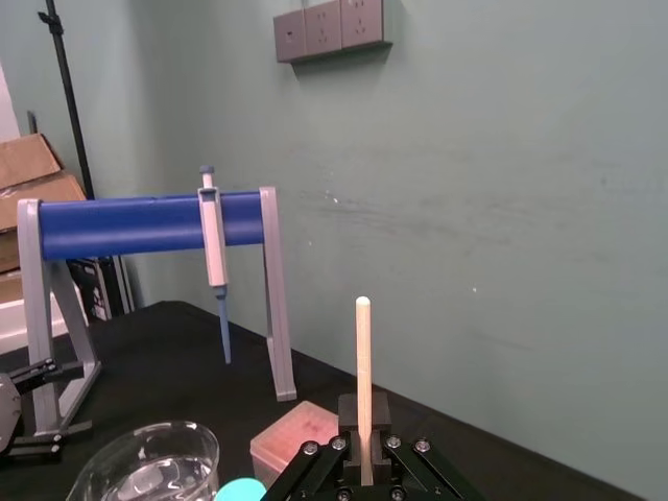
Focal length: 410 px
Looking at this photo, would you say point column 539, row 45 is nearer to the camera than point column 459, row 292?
Yes.

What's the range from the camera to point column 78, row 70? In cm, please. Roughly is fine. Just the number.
154

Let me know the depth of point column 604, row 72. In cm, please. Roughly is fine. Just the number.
55

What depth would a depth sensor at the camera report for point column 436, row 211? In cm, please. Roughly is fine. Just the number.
75

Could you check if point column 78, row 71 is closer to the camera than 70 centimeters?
No.

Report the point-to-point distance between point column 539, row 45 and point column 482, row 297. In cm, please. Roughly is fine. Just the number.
41

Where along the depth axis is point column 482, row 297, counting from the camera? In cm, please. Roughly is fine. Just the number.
74

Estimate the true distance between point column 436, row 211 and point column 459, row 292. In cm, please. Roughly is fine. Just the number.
16

